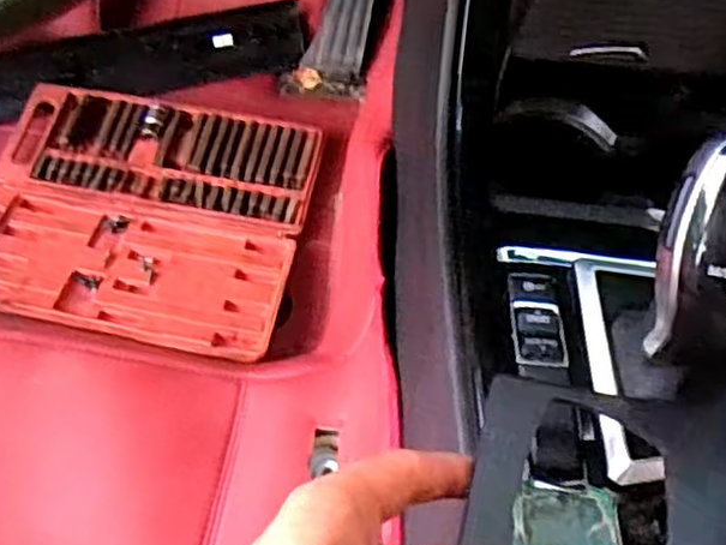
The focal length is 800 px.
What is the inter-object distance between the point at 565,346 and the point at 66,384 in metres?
0.39

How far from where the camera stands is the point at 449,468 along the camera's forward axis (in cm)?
34.4

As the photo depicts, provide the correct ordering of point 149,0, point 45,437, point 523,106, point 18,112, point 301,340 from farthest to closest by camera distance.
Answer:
point 149,0, point 18,112, point 301,340, point 45,437, point 523,106

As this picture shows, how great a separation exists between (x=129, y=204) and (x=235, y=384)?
23.6cm

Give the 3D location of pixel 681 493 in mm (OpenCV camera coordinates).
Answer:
(133, 93, 367)

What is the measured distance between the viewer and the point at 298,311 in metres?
0.72

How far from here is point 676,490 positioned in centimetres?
36.9

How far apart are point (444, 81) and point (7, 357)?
1.327 feet

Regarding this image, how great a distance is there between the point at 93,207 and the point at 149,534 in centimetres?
32.1

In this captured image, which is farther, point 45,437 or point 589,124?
point 45,437

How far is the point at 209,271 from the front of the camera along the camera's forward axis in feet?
2.35

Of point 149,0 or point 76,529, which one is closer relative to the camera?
point 76,529

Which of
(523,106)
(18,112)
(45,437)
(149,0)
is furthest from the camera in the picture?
(149,0)

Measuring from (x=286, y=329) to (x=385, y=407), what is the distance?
0.15 metres

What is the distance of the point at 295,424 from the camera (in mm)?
605

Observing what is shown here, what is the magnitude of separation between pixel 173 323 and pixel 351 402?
0.17m

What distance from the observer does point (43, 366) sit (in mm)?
627

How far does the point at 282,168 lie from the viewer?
79.1 cm

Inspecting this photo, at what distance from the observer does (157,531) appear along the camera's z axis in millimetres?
595

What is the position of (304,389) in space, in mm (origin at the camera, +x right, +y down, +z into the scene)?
(-47, 91, 629)

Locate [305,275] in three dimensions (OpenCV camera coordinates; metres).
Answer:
(-0.054, 0.002, 0.737)

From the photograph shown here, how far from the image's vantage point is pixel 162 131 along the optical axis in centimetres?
80.6

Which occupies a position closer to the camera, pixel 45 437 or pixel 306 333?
pixel 45 437
